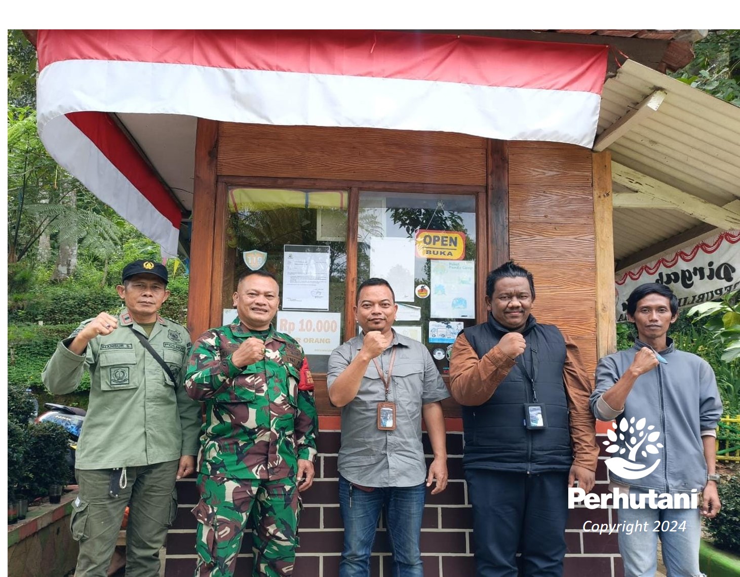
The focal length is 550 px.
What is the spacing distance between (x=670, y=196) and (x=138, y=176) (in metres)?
5.02

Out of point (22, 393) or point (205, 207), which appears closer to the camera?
point (205, 207)

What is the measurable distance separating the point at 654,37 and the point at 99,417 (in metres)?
4.21

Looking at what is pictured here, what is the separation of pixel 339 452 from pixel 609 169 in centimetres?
292

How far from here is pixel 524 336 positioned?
10.7 feet

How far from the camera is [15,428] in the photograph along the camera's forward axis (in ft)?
13.5

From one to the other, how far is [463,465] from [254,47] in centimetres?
264

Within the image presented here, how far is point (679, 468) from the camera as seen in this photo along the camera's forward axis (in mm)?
2881

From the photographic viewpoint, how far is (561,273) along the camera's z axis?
13.0 feet

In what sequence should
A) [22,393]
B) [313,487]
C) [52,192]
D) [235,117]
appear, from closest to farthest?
[235,117] < [313,487] < [22,393] < [52,192]

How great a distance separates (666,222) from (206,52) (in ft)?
17.4

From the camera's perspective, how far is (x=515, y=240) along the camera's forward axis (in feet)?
13.1

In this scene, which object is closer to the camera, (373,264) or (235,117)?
(235,117)

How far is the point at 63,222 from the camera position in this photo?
30.8ft

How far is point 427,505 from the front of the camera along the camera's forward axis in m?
3.67

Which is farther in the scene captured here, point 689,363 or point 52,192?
point 52,192

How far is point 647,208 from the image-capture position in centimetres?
530

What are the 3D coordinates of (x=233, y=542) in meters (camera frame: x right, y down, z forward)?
(-0.73, 1.37, 2.95)

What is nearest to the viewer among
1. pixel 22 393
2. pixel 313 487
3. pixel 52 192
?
pixel 313 487

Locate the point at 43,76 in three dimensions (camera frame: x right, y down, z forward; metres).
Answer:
(-1.73, -1.13, 2.91)

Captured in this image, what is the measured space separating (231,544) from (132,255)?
51.7ft

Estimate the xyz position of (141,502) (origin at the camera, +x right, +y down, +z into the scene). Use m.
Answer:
(-1.33, 1.24, 3.18)

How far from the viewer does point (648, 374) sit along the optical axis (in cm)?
305
